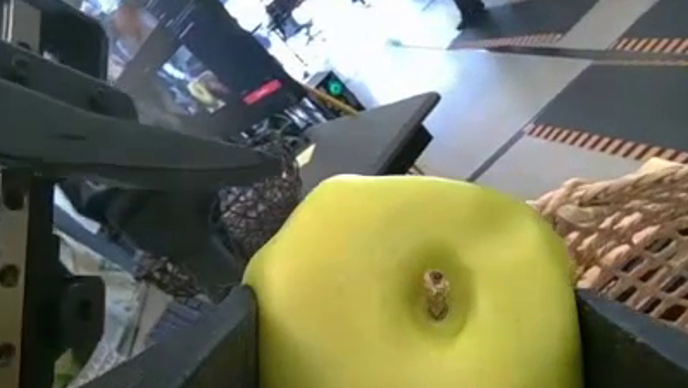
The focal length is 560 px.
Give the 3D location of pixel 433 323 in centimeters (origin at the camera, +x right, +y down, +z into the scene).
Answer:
(1.6, 2.4, 10.0)

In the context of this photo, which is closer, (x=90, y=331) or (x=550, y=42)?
(x=90, y=331)

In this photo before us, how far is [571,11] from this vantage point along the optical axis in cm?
316.8

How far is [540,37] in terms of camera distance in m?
3.194

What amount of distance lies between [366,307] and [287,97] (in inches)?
27.01

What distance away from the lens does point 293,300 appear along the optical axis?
0.324ft

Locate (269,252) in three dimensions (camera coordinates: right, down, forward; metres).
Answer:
(-0.014, 0.011, 0.108)

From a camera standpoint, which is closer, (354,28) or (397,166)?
(397,166)

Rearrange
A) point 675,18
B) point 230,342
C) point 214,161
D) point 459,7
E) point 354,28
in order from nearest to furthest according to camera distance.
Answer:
point 230,342 < point 214,161 < point 675,18 < point 459,7 < point 354,28

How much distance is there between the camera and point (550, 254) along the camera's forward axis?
0.104m

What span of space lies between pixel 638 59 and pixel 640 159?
27.04 inches

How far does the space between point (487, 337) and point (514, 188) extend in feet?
7.474

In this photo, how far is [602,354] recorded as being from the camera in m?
0.089

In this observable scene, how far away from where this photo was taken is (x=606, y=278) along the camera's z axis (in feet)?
1.361

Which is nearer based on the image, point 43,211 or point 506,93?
point 43,211

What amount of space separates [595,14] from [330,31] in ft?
8.163

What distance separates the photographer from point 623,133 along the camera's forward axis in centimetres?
204.0

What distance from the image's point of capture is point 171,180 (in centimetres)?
14.4

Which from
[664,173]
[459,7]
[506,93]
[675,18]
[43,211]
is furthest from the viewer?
[459,7]

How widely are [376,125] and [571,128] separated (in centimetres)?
163.6

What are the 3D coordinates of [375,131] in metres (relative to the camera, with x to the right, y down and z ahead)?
(0.052, -0.101, 0.925)

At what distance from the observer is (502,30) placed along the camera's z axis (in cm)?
370.9
